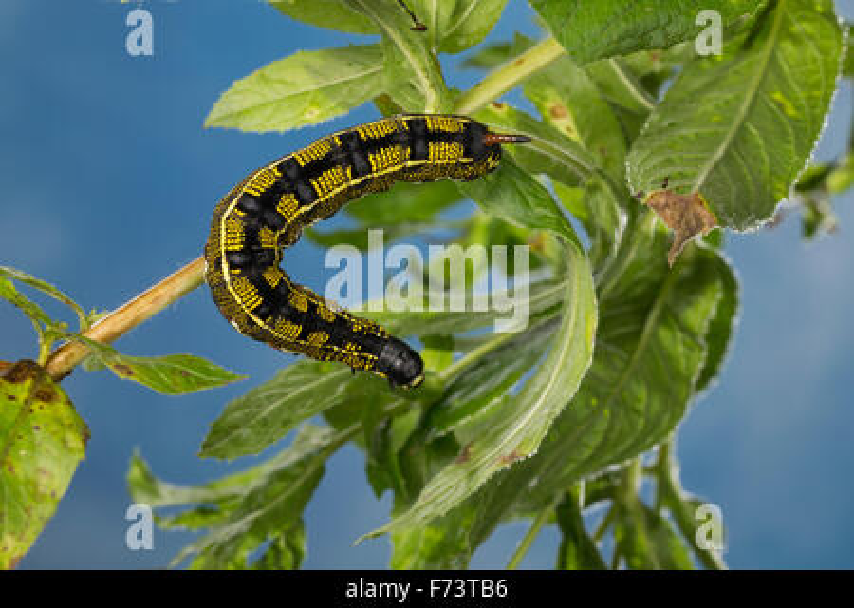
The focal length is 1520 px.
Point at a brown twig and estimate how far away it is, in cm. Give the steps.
Position in the image: (128, 316)
Opposite edges: (48, 371), (204, 265)
Apparent size = √((204 − 48)² + (371 − 265)²) = 189 px
Real size ≈ 2.9 cm
Distance from the camera = focal length × real size ÷ apparent size = 1520 × 2.9 ÷ 189 = 23.3 cm
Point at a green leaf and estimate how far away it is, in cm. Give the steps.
Position in the image: (520, 407)
Opposite edges: (422, 525), (589, 270)
Apparent size = √((589 − 422)² + (525 − 270)²) = 305 px
Real size ≈ 4.8 cm
Distance from the camera = focal length × real size ÷ apparent size = 1520 × 4.8 ÷ 305 = 23.9 cm
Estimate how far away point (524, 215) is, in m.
0.234
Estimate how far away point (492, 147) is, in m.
0.245
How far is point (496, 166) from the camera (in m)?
0.245
